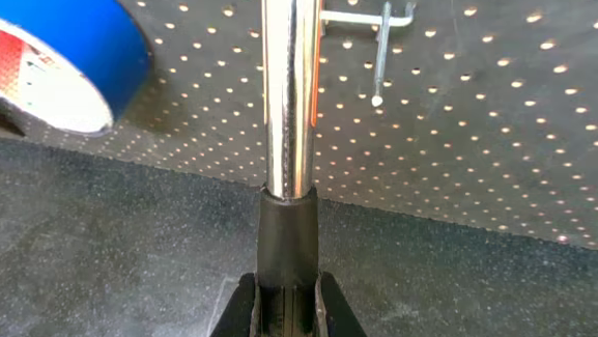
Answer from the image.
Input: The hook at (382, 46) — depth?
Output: The photo places the hook at (382, 46) at a depth of 17.5 cm.
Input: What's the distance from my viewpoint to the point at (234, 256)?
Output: The range from the camera to the point at (234, 256) is 34.1 cm.
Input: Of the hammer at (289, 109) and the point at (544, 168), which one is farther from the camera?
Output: Comparing the point at (544, 168) with the hammer at (289, 109), the object at greater depth is the point at (544, 168).
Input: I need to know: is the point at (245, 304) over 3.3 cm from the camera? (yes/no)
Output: yes
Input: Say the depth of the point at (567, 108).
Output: Measured from the camera, the point at (567, 108) is 18.8 cm away.
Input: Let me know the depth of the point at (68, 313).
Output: The point at (68, 313) lies at roughly 32.6 cm from the camera.
